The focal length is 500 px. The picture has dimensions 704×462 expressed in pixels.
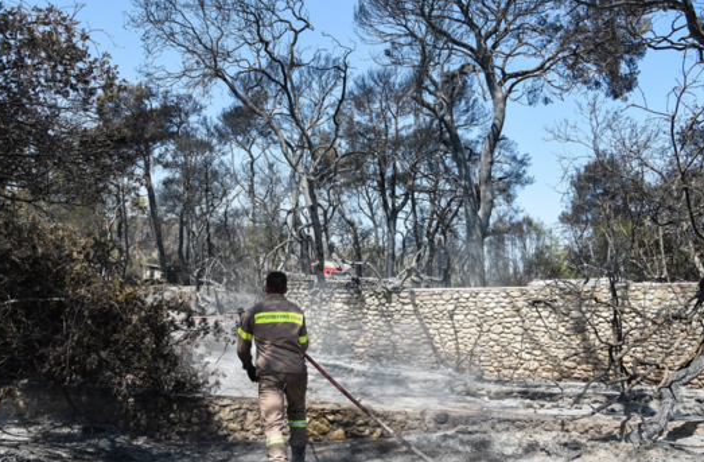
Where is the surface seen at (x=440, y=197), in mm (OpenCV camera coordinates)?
(4095, -1539, 23007)

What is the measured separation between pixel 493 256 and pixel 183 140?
919 inches

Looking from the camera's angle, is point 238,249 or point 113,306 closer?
point 113,306

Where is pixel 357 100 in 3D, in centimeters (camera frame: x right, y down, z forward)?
(23, -555, 2130)

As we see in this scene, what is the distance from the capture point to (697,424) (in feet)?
19.2

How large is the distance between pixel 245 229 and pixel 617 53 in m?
23.8

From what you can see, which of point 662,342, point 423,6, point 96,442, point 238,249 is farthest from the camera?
point 238,249

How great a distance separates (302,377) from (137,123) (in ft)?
18.9

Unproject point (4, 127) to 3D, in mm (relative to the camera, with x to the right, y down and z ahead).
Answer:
(-3075, -915, 4382)

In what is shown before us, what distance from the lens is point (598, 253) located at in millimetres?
15300

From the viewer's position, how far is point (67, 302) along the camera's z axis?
212 inches

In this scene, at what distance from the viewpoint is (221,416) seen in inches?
232

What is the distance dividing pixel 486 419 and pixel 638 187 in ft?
14.4

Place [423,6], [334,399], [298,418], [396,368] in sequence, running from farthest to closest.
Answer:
1. [423,6]
2. [396,368]
3. [334,399]
4. [298,418]

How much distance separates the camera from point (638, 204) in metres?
9.92

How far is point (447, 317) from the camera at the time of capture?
41.4 ft

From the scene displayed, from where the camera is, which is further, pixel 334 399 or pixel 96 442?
pixel 334 399

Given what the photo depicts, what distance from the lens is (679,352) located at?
10843 mm

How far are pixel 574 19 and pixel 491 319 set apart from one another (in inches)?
300

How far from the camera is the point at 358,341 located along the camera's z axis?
13.8 m

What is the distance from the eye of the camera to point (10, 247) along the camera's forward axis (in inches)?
213

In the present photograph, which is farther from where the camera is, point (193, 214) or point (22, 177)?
point (193, 214)

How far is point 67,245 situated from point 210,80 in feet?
30.8
